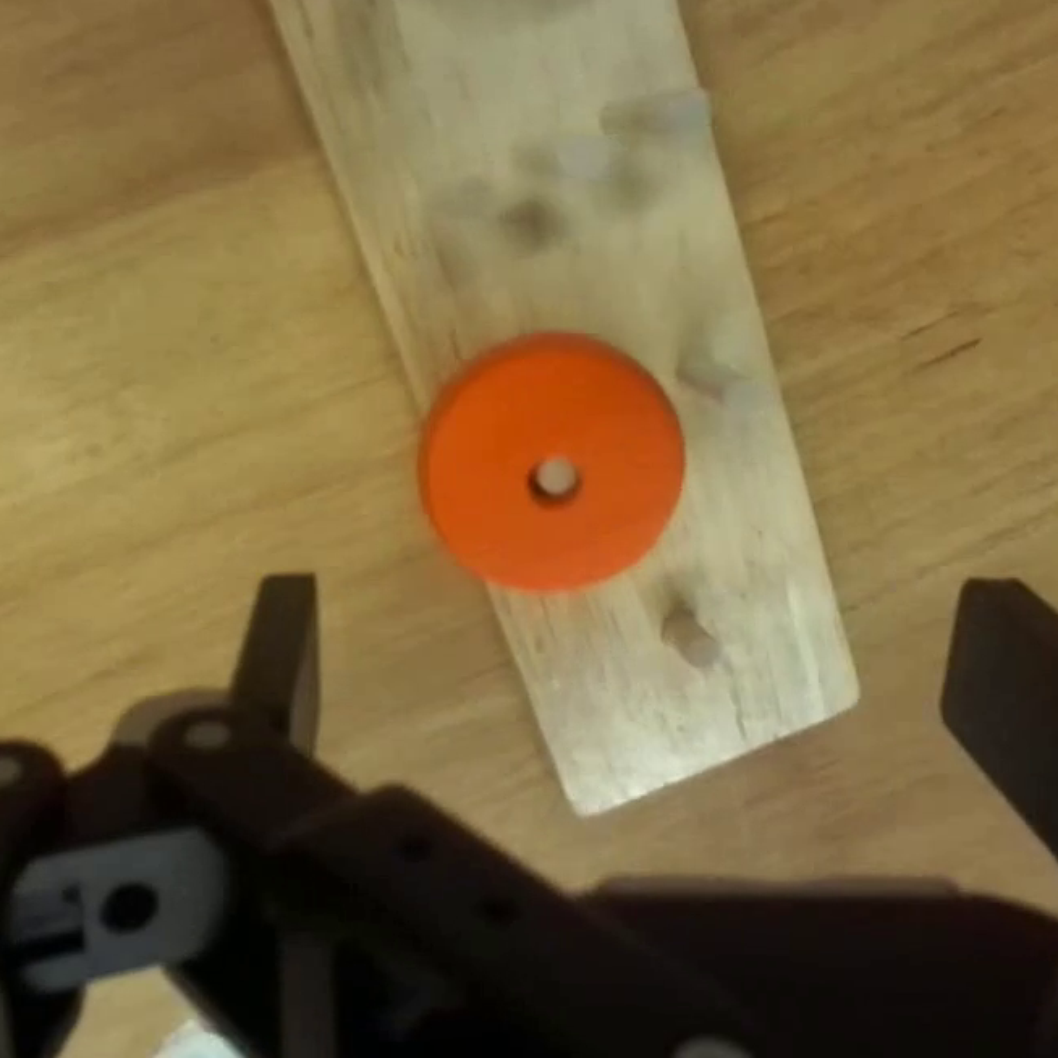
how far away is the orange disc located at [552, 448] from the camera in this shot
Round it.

18 centimeters

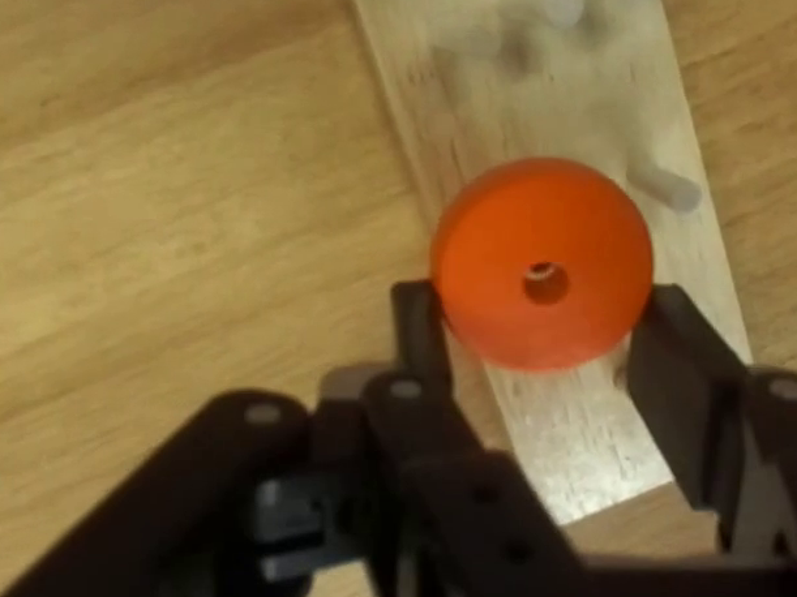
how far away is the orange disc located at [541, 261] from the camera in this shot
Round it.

16 centimeters

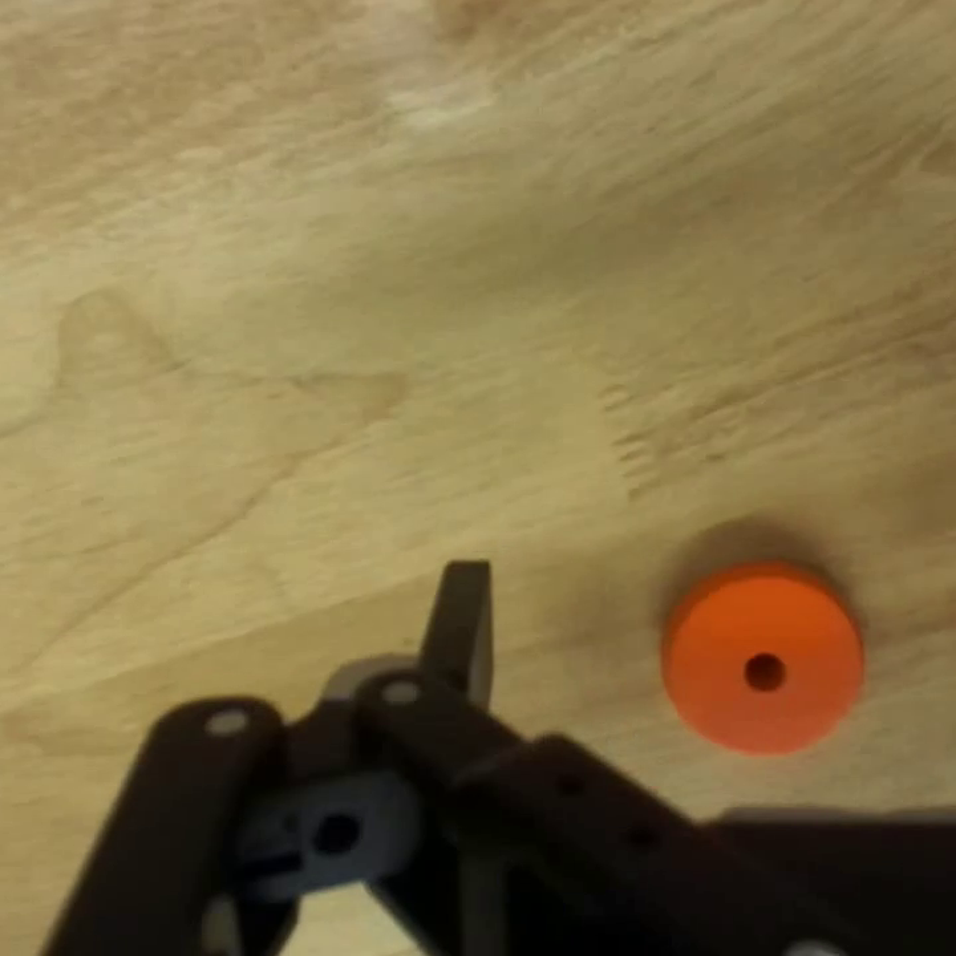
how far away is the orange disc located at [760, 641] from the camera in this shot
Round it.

18 centimeters

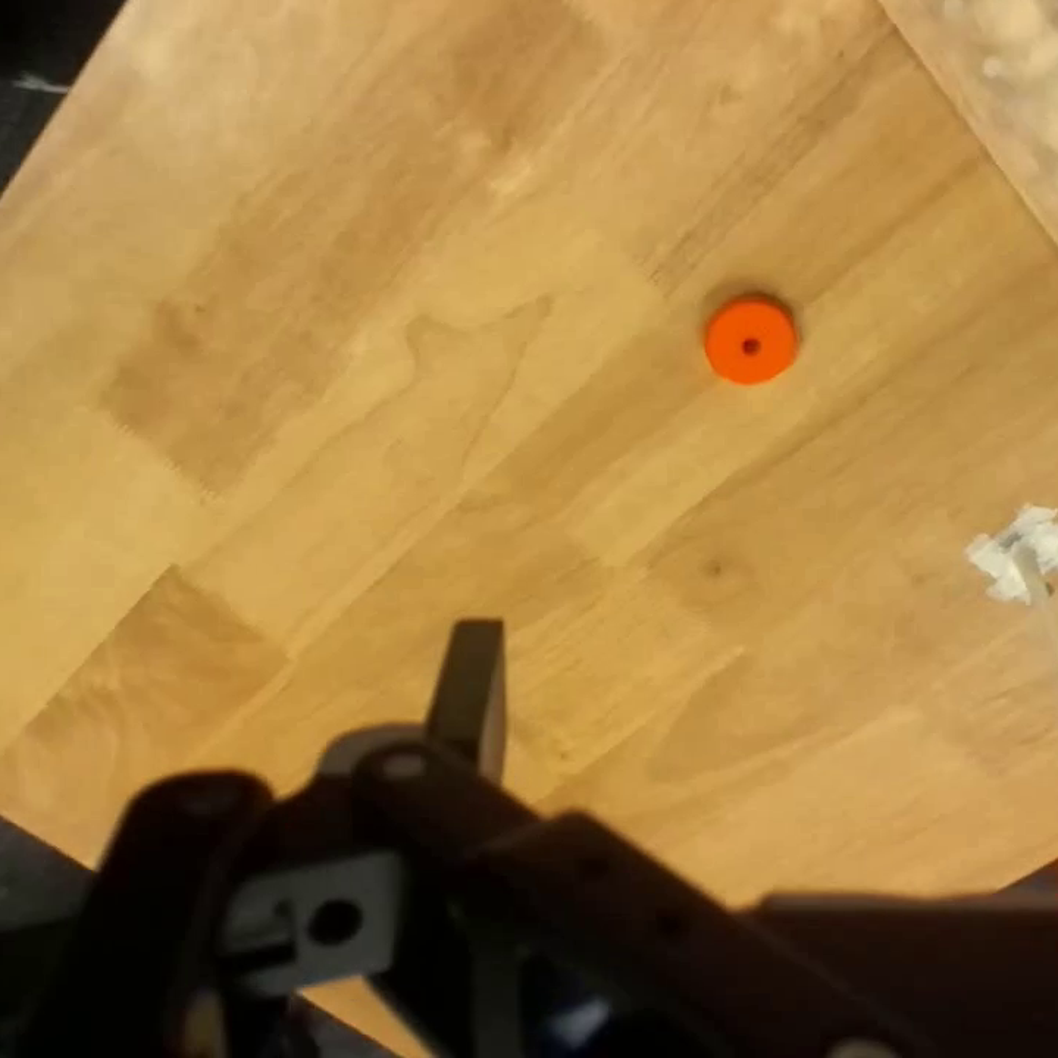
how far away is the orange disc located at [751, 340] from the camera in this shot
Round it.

44 centimeters

